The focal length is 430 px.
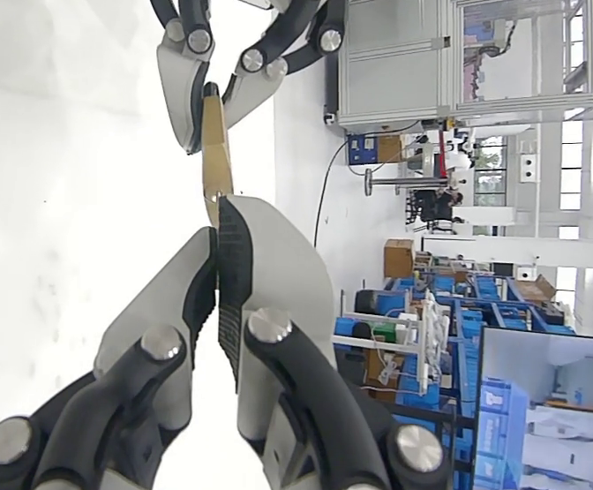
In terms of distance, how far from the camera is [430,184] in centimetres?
531.8

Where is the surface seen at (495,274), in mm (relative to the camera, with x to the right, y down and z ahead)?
(3041, 429, 7207)

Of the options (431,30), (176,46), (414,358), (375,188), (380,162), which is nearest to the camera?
(176,46)

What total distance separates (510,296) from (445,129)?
387.9 cm

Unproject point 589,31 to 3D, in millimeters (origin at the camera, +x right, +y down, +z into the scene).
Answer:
(1855, -1354, 2909)

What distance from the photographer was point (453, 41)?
296.5 centimetres

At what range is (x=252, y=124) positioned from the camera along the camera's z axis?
483 mm

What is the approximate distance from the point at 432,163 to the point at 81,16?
5.180 m

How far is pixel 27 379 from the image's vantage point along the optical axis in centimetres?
21.5

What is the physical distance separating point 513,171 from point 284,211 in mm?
5316

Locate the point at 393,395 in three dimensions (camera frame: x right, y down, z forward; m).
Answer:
(0.692, 1.067, 3.237)

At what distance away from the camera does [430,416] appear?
8.199ft

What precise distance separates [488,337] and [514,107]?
159.5 centimetres

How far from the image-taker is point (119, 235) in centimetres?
28.2

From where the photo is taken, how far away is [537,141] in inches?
259.72

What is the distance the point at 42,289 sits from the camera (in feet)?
0.731

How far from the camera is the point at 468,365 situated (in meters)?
4.218

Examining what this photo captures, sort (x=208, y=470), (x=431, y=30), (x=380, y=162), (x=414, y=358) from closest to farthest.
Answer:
(x=208, y=470)
(x=431, y=30)
(x=414, y=358)
(x=380, y=162)

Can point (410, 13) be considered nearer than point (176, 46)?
No

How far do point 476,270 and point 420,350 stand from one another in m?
4.640

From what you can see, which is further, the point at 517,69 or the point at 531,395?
the point at 517,69

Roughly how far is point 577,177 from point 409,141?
144.33 inches
